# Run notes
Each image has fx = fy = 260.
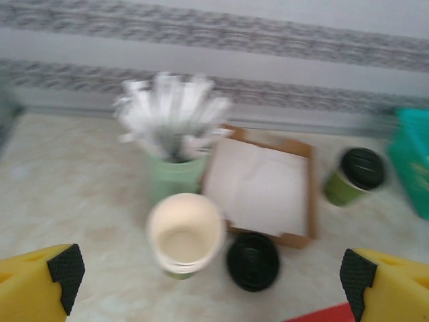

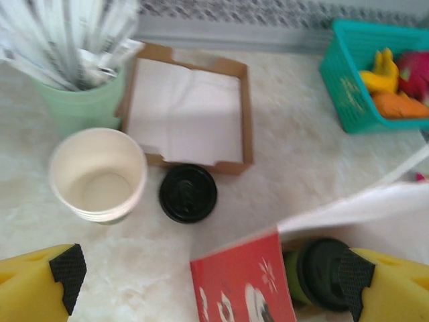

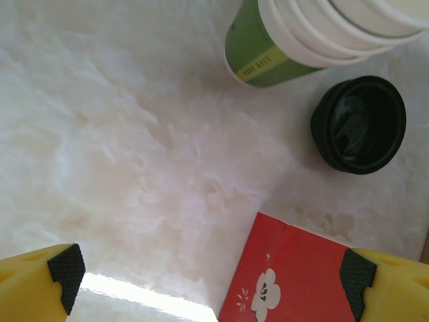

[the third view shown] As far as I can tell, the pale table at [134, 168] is 0.22 m from the camera.
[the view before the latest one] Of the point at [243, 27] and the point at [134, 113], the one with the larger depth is the point at [243, 27].
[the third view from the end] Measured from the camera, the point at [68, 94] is 0.59 m away.
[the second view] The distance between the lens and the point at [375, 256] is 0.08 m.
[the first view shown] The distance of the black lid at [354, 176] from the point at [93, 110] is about 0.56 m.
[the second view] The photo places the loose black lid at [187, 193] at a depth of 0.41 m.
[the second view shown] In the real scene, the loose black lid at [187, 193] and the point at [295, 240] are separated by 0.17 m, point to point.
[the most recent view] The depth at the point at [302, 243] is 0.18 m.
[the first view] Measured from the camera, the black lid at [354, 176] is 0.45 m away.
